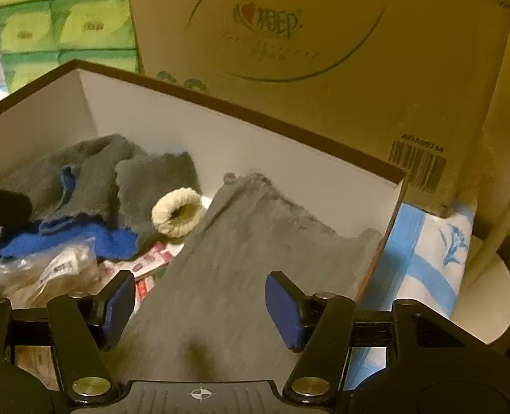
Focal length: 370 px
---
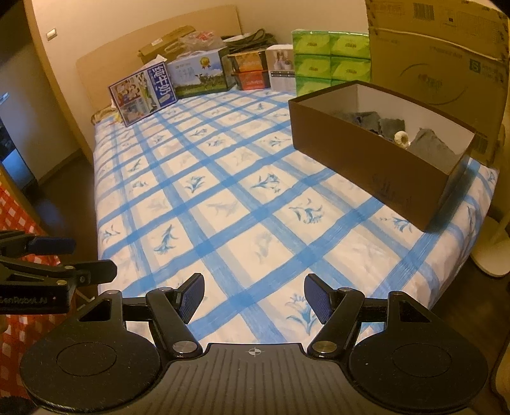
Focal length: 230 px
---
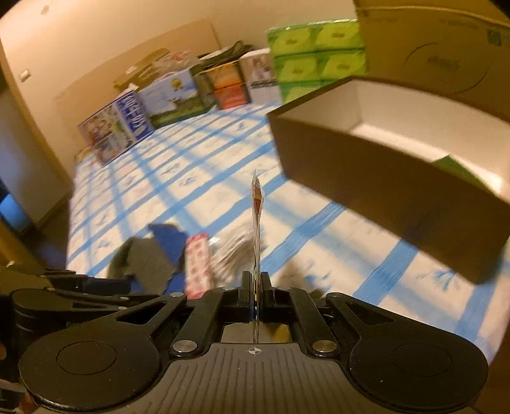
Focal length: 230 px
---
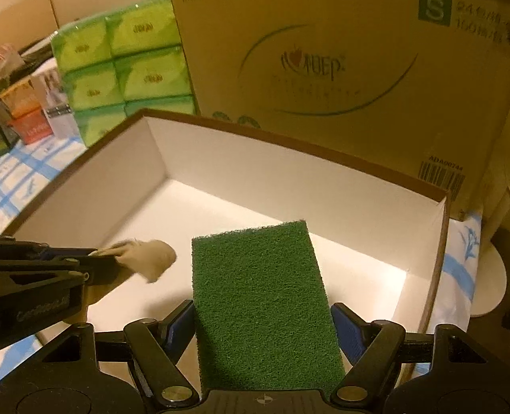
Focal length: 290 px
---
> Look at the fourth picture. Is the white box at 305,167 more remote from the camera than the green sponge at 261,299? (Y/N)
Y
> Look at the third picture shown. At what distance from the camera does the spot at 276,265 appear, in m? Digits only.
0.282
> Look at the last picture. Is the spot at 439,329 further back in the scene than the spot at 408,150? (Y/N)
N
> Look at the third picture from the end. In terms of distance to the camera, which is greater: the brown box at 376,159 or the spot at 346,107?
spot at 346,107
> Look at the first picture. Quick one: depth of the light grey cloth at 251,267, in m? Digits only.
0.261
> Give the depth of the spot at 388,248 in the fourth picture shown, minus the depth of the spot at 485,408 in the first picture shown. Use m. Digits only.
0.219
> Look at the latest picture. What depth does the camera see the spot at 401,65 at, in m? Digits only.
0.231
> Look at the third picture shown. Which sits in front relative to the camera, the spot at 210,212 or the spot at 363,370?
spot at 363,370
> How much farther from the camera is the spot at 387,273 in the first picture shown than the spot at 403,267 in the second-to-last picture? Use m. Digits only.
0.078
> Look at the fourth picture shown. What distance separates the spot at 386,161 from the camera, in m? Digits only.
0.317
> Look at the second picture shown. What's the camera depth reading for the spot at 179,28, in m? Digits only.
1.240
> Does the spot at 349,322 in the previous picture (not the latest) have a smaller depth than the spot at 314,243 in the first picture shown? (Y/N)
Y
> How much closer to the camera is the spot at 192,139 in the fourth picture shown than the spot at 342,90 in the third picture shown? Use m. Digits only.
0.067
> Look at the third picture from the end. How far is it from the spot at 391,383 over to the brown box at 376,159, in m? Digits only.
0.359
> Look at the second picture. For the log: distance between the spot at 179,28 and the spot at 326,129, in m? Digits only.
1.628
